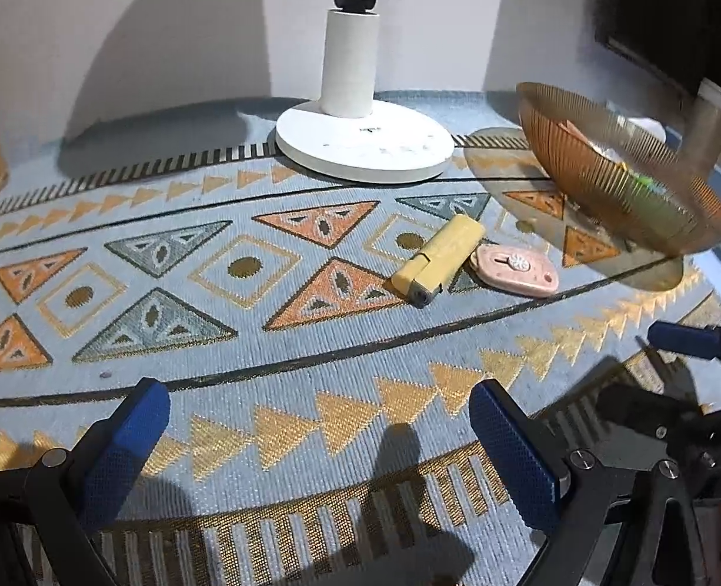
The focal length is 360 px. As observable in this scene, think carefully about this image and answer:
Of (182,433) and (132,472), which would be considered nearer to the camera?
(132,472)

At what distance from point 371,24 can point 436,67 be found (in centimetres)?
15.5

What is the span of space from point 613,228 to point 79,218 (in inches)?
16.29

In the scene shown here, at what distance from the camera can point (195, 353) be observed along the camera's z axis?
0.148 m

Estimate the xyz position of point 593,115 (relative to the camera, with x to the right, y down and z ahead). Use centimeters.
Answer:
(29.7, -21.1, 34.0)

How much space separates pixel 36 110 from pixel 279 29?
275mm

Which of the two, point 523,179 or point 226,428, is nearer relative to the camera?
point 226,428

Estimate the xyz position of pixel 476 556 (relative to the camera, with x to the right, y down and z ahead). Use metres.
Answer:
(0.047, 0.099, 0.105)

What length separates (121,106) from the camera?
10.82 inches

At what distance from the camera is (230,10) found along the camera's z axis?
249 millimetres

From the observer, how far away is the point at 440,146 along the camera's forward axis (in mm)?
281

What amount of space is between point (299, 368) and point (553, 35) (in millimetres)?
529

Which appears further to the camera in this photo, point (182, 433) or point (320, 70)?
point (320, 70)

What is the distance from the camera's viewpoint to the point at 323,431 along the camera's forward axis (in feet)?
0.442

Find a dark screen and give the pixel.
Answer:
(673, 32)

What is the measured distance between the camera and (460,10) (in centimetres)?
31.1

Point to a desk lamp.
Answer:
(364, 143)

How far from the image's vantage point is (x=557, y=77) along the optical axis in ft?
1.343

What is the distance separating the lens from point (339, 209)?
231 millimetres
